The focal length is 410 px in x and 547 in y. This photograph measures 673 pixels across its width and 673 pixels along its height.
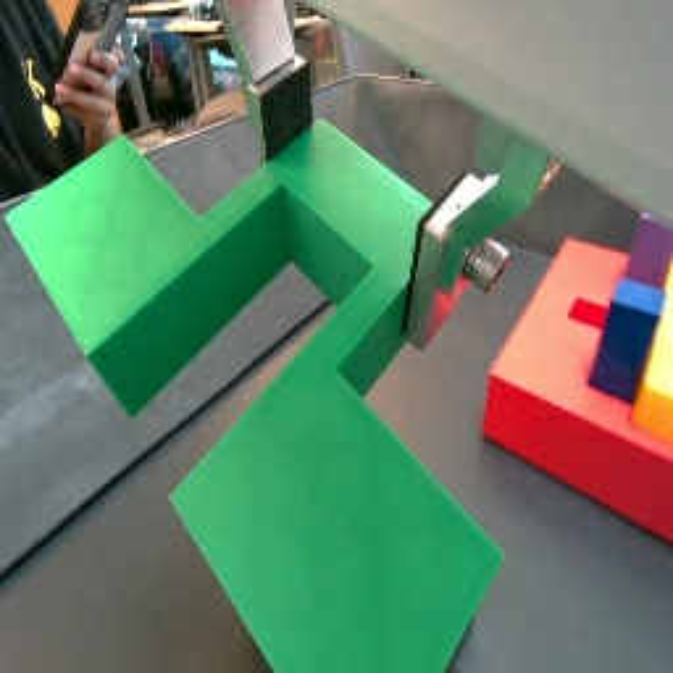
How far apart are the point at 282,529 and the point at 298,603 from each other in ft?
0.043

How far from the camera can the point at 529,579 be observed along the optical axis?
0.272 m

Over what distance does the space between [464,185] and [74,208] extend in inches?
5.51

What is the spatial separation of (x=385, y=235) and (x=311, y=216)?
0.090 ft

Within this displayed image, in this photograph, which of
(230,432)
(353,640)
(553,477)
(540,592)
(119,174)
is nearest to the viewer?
(353,640)

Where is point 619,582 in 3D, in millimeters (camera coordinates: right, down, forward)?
(191, 122, 268)

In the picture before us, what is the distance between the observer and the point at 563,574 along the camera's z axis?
0.273 meters

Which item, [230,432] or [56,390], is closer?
[230,432]

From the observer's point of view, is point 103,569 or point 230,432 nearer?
point 230,432

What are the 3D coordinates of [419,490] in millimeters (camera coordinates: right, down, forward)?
(22, 29, 102)

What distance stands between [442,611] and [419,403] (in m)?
0.305

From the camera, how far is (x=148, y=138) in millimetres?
3112

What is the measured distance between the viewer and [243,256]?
154 millimetres

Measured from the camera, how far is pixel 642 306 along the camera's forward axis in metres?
0.274

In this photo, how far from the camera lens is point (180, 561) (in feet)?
0.973

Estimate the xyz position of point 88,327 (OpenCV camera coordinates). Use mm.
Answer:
(-77, -2, 131)

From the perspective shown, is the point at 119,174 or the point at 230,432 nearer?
the point at 230,432

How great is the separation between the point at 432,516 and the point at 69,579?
30.3cm

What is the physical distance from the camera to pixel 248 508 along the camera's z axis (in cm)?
10.1

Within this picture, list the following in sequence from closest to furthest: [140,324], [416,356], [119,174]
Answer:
[140,324], [119,174], [416,356]

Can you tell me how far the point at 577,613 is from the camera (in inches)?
10.10

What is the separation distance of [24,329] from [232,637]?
254mm

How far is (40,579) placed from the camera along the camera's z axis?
0.293 meters
